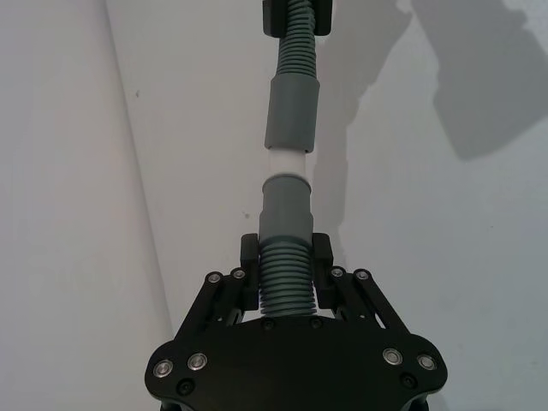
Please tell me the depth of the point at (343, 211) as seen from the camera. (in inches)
The z-distance from the camera to the point at (343, 211) is 9.2 inches.

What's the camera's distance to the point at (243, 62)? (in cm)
The point at (243, 62) is at a depth of 32.7 centimetres.

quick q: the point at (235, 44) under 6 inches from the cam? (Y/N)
N

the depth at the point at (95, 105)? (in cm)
Along the camera's viewing axis, the point at (95, 105) is 49.2 centimetres out.

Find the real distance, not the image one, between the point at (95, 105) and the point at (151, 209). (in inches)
The point at (95, 105) and the point at (151, 209) sit about 9.1 inches from each other.

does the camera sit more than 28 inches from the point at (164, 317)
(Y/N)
N

